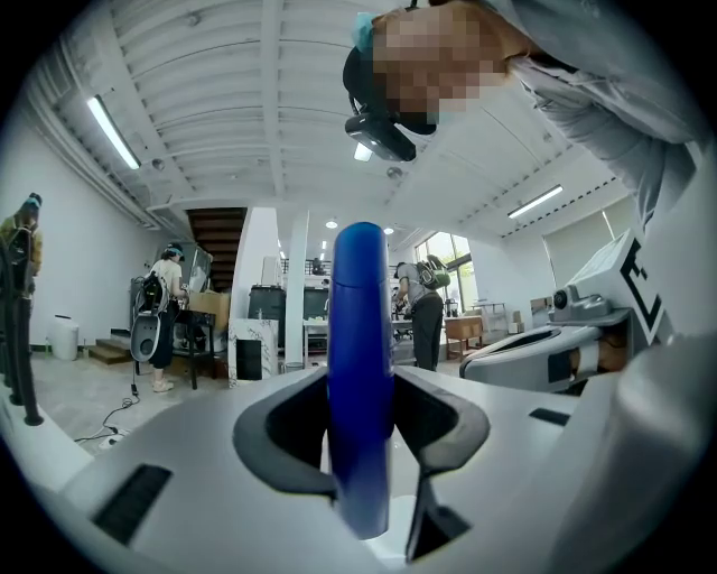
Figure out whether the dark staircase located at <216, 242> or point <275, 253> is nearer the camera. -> the dark staircase located at <216, 242>
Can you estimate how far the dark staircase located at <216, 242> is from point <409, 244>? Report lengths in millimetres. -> 6116 millimetres
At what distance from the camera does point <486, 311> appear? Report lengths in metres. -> 3.909 metres
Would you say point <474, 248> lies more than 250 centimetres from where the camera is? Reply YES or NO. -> YES
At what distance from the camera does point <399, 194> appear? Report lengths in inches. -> 95.6 inches
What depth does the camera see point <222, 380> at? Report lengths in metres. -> 1.481 metres
